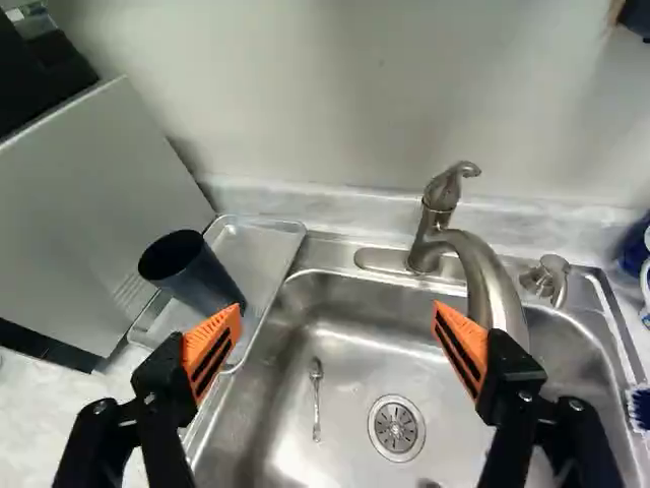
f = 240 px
1. If the image centre were the origin and the x-axis pointed right, would the cup's x value be positive or negative?
negative
2. In the camera image, is it false that the faucet isn't on the cup's right?
yes
3. Suppose another picture is butted against this photo's left edge. Is the faucet nearer that shared border than the opposite edge?
no
